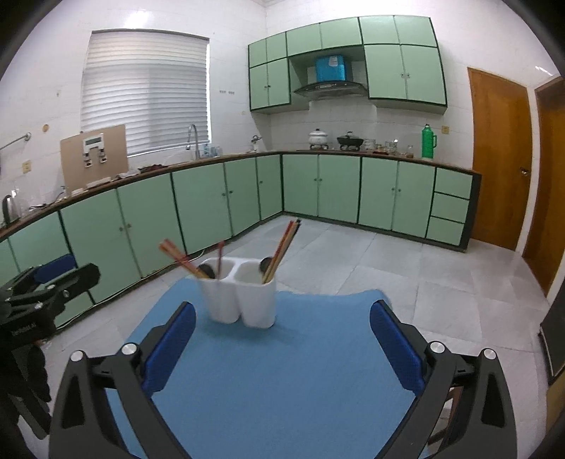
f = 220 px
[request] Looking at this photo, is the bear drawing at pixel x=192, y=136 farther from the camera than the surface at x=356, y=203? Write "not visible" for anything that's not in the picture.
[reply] not visible
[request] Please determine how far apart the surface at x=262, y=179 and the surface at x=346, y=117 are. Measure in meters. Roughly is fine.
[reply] 1.3 m.
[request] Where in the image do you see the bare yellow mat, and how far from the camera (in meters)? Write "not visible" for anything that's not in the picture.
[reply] not visible
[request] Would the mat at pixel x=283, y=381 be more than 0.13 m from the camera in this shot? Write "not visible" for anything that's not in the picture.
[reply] Yes.
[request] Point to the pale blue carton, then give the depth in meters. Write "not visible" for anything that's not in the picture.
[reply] not visible
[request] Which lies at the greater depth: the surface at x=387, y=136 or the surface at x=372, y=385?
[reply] The surface at x=387, y=136.
